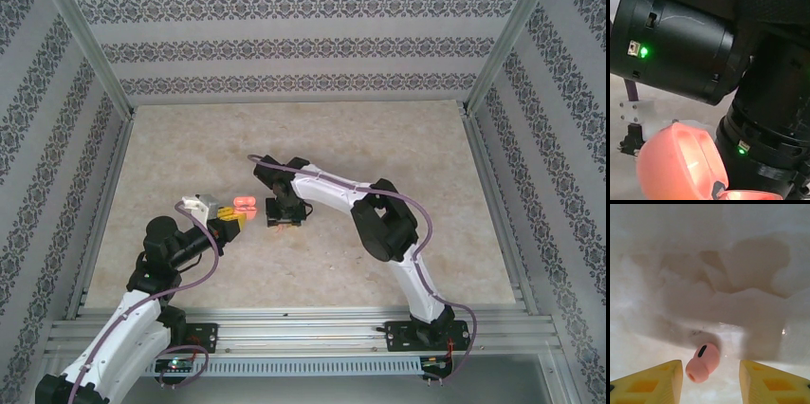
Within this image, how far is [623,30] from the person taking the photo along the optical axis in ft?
0.515

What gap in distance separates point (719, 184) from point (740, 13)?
0.088 m

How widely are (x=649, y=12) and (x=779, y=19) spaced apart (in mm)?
56

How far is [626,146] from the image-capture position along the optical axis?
0.838 feet

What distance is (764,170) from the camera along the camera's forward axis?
19.2cm

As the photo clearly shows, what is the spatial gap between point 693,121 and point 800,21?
0.976 feet

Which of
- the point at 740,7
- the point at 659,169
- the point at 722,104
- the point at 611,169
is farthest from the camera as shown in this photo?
the point at 722,104

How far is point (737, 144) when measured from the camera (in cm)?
19.7

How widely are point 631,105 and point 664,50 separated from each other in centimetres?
9.7

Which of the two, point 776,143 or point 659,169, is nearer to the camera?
point 659,169

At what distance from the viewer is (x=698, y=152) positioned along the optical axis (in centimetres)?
8.5

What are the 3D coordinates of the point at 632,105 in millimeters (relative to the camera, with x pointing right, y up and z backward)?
(-53, -4, -247)

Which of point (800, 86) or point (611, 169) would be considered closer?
point (800, 86)

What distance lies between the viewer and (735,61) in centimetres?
16.5

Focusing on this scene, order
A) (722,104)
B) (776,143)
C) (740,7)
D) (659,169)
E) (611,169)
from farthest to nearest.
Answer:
(722,104), (611,169), (776,143), (740,7), (659,169)

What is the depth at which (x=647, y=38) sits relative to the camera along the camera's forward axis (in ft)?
0.520

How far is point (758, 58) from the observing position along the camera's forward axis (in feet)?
0.607

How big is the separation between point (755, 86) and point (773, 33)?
0.104 ft

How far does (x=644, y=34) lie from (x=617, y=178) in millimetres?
228

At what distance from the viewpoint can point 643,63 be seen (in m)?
0.165

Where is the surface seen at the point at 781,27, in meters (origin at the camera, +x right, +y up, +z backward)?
(0.033, 0.034, -0.164)

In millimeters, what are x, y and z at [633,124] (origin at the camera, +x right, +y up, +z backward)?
(-53, -17, -252)

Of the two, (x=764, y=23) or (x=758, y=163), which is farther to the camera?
(x=758, y=163)
